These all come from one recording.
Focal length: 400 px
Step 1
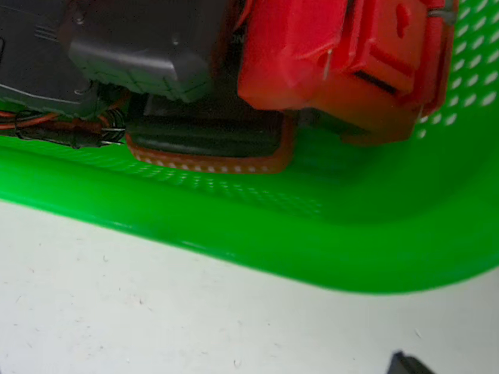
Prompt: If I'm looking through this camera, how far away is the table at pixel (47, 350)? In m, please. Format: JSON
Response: {"result_m": 0.227}

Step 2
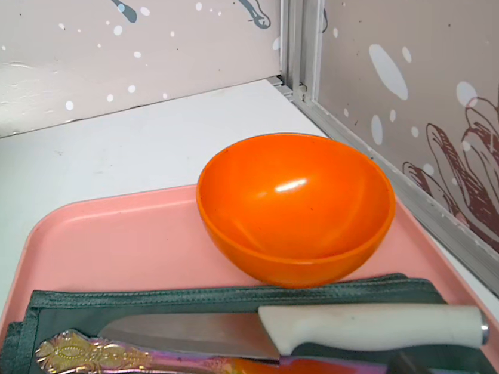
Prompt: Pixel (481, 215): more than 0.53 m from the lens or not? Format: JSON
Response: {"result": false}

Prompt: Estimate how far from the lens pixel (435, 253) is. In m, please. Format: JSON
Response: {"result_m": 0.271}

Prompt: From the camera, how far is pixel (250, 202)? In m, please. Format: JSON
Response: {"result_m": 0.271}

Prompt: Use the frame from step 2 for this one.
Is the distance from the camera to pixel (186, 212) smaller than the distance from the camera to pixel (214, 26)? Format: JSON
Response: {"result": true}

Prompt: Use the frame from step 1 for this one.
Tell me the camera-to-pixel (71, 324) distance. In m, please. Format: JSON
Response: {"result_m": 0.227}

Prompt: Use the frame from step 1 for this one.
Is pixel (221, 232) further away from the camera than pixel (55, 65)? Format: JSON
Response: {"result": false}

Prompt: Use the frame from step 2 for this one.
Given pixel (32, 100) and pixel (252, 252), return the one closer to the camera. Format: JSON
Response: {"result": "pixel (252, 252)"}

